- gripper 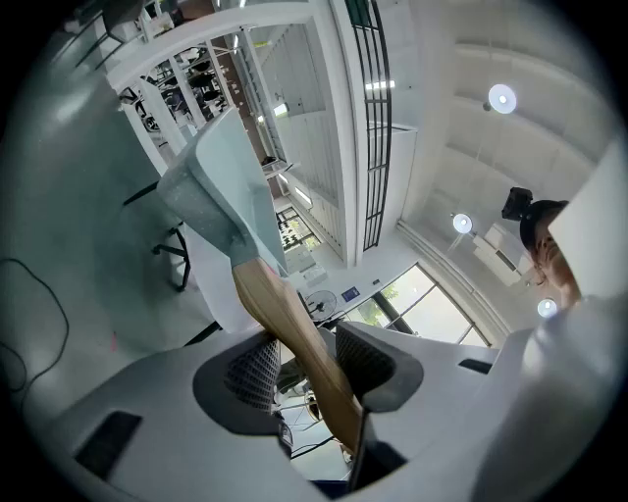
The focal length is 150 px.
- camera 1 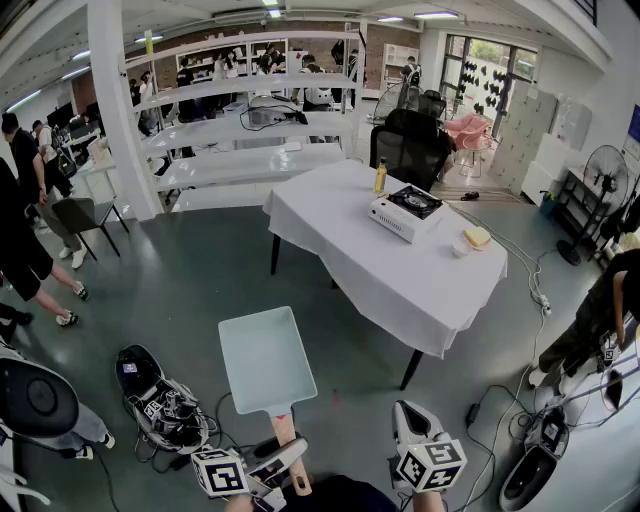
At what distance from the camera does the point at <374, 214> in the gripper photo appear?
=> Roughly 3.45 m from the viewpoint.
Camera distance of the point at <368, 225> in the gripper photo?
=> About 3.63 m from the camera.
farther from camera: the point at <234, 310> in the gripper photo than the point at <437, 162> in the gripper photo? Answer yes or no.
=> No.
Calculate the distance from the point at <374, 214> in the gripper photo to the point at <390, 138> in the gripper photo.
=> 1.74 m
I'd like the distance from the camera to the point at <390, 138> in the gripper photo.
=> The camera is 2.19 m from the point at <390, 138> in the gripper photo.
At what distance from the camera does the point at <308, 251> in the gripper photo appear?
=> 4.41 m or so.
